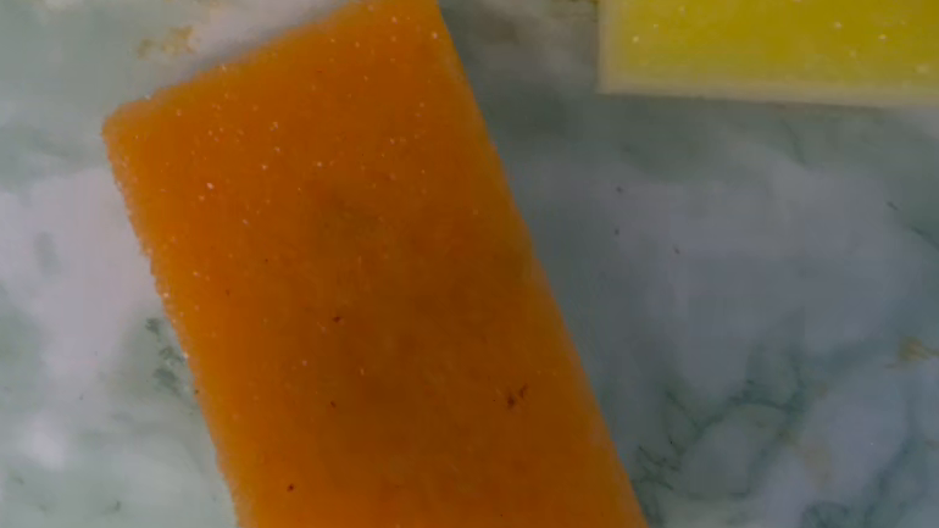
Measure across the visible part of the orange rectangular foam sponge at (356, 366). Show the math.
Real size ≈ 6.8 cm
Edges: (209, 426), (549, 290)
Size in pixels = √((549 - 209)² + (426 - 290)²) = 366 px
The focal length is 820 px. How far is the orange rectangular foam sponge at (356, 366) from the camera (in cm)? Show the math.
Depth = focal length · real size / size in pixels = 820 · 6.8 / 366 = 15.2 cm
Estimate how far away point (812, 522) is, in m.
0.167
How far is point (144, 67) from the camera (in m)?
0.182
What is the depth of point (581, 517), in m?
0.149
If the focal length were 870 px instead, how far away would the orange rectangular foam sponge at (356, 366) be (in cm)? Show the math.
Depth = focal length · real size / size in pixels = 870 · 6.8 / 366 = 16.2 cm
